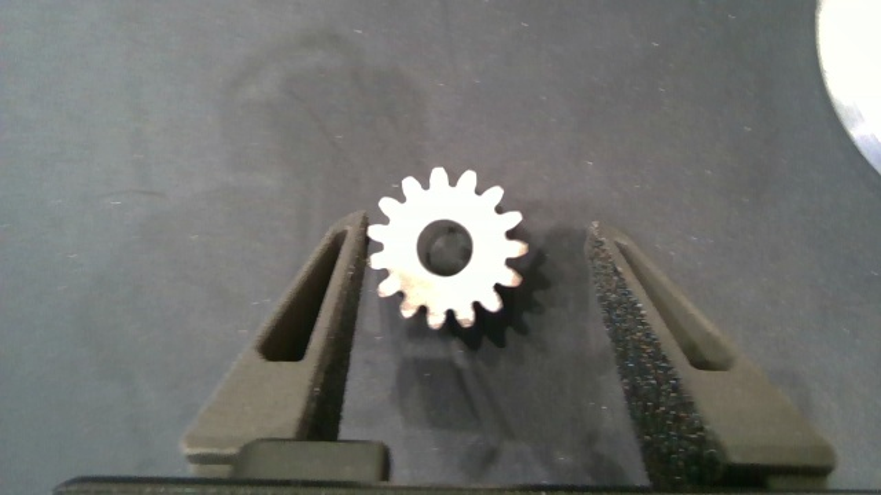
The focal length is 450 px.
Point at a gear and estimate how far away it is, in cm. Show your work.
Position in the image: (445, 211)
Edge pixels: (382, 250), (525, 244)
Span in pixels = √((525 - 382)² + (250 - 244)²) = 143 px
Physical span ≈ 3.6 cm
Depth = focal length · physical span / span in pixels = 450 · 3.6 / 143 = 11.3 cm
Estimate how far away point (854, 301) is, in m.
0.130
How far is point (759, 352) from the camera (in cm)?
13.1
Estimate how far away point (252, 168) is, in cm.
14.4
